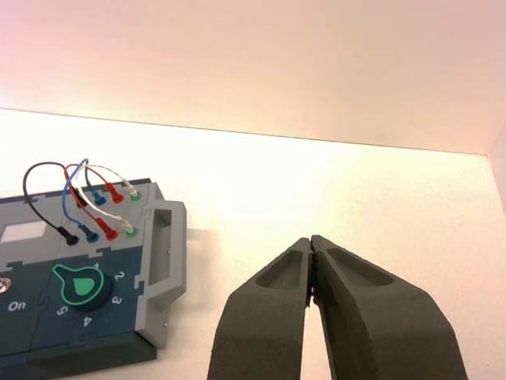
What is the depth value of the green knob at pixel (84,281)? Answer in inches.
13.8 in
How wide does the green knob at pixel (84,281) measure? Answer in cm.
4.8 cm
